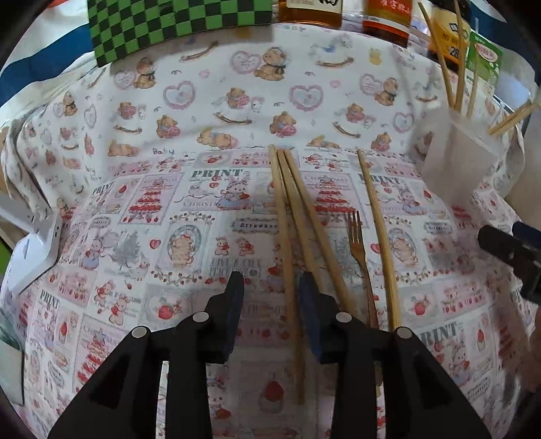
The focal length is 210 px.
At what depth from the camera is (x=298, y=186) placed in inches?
7.32

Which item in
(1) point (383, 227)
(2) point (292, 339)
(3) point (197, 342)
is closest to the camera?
(3) point (197, 342)

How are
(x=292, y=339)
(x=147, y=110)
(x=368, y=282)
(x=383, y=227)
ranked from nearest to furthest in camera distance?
1. (x=292, y=339)
2. (x=368, y=282)
3. (x=383, y=227)
4. (x=147, y=110)

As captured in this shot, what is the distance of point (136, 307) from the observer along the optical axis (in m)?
0.114

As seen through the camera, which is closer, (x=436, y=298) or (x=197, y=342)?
(x=197, y=342)

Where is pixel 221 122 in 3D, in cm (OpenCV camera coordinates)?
(-5.2, -11.2, 20.2)

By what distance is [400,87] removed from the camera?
161mm

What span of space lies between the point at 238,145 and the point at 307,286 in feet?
0.617

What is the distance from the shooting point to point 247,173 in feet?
0.655

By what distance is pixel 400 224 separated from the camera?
0.520 ft

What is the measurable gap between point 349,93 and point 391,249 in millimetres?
163

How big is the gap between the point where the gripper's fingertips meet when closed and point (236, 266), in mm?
24

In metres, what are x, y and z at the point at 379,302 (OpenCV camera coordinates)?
(0.073, 0.051, 0.117)

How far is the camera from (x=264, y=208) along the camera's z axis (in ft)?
0.557

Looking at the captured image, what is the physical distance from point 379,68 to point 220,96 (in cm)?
17.0

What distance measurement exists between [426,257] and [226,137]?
23.5cm

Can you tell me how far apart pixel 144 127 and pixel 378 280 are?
0.276m

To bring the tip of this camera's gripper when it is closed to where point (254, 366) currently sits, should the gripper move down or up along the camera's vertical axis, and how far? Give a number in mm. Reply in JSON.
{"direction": "down", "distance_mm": 44}

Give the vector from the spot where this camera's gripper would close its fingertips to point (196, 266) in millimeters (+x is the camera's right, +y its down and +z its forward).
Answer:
(-50, -6, 6)

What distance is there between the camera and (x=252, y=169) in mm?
204

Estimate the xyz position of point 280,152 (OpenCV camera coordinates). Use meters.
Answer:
(0.013, -0.082, 0.223)

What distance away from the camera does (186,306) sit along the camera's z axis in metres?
0.118

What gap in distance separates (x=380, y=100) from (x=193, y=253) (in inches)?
9.58

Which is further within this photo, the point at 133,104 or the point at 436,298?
the point at 133,104

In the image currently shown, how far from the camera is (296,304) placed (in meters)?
0.119

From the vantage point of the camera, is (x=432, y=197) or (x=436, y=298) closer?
(x=436, y=298)

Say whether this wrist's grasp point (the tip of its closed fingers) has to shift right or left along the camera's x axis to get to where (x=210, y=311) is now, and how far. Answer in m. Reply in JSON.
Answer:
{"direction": "left", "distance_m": 0.025}
